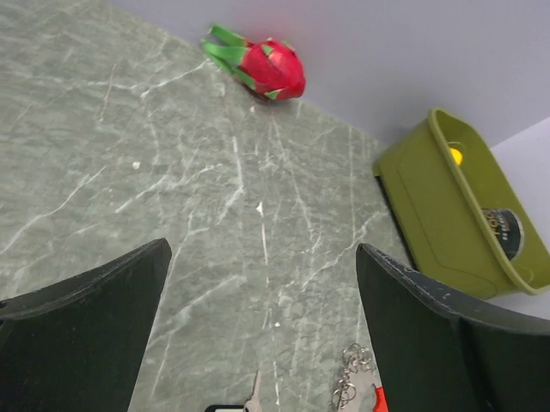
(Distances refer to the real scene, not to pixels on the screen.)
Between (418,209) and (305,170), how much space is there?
0.771ft

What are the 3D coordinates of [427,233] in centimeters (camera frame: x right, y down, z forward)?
(28.7, 4.6, 62.6)

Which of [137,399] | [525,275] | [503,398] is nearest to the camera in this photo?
[503,398]

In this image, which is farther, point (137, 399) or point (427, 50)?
point (427, 50)

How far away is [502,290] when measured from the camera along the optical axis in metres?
0.545

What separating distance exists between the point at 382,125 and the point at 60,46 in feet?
2.103

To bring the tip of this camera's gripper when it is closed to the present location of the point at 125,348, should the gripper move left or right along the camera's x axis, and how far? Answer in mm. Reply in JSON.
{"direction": "left", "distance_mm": 42}

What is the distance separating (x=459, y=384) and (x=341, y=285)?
464mm

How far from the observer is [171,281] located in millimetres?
361

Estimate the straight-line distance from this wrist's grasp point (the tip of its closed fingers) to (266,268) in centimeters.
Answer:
30.3

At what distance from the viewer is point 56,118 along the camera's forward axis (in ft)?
1.197

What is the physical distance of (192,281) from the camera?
37.4 cm

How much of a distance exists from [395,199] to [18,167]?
61.5 cm

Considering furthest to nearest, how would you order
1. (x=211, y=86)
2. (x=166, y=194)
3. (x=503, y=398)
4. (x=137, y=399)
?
(x=211, y=86) → (x=166, y=194) → (x=137, y=399) → (x=503, y=398)

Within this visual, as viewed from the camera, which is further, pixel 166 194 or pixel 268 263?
pixel 268 263

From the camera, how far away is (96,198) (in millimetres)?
352

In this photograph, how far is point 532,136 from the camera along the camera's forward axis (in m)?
0.798

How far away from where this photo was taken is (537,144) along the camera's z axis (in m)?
0.786

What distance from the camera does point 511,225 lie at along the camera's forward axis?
594mm

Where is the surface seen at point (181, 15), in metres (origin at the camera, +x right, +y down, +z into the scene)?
(-0.146, -0.306, 0.529)

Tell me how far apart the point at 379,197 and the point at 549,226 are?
39.3cm

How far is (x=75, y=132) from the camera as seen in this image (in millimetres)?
370

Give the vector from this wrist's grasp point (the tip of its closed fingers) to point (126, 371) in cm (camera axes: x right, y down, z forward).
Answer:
(-4.2, 3.6, -4.0)

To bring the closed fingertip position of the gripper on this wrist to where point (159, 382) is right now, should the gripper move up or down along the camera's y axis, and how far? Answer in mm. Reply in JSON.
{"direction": "down", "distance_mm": 145}

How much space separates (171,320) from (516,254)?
60.0 centimetres

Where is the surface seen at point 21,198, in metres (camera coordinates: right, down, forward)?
(-0.235, -0.009, 0.310)

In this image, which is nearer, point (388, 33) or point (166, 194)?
point (166, 194)
